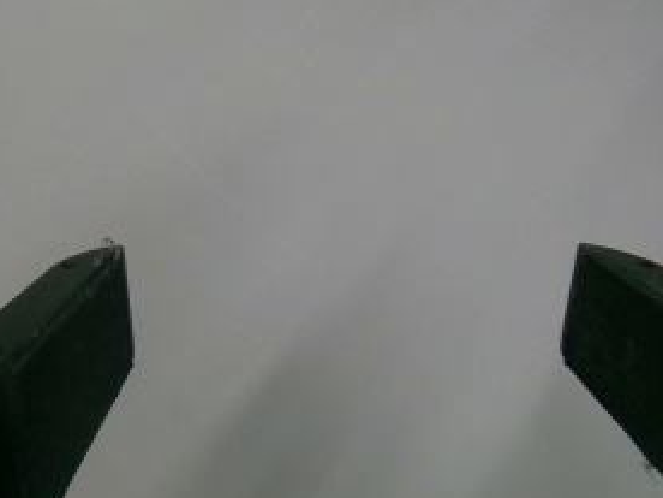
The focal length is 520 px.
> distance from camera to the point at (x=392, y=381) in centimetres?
15.3
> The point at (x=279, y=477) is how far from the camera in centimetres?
13.9
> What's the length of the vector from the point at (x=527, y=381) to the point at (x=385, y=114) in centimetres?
11.2
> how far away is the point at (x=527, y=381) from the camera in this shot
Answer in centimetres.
15.3
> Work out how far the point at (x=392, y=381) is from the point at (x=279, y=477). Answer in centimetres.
4.1
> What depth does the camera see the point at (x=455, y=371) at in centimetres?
15.5
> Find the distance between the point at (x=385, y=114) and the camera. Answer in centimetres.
20.9
